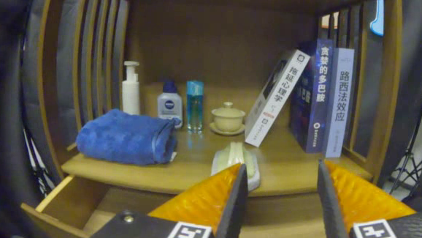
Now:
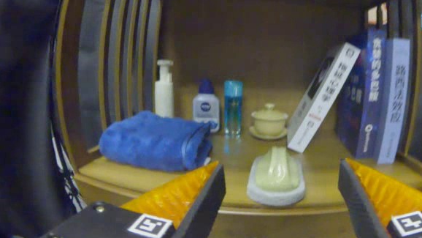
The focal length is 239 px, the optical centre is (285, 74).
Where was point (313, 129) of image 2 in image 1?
[267, 126]
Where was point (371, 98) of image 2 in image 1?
[319, 99]
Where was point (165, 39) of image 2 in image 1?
[131, 40]
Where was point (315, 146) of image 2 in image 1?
[269, 140]
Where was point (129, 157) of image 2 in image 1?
[105, 153]
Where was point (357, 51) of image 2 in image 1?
[307, 57]
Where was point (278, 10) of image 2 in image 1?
[237, 15]
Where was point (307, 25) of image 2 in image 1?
[264, 29]
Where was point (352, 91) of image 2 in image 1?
[302, 92]
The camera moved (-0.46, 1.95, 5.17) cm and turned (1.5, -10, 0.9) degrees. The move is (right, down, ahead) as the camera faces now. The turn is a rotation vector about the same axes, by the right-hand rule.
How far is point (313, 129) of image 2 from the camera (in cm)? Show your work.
Same point in image 1: (267, 126)
Lens distortion: too large to triangulate
Estimated depth ≈ 43.9 cm
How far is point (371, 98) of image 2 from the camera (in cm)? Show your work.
Same point in image 1: (319, 99)
Lens distortion: too large to triangulate
Estimated depth ≈ 40.3 cm
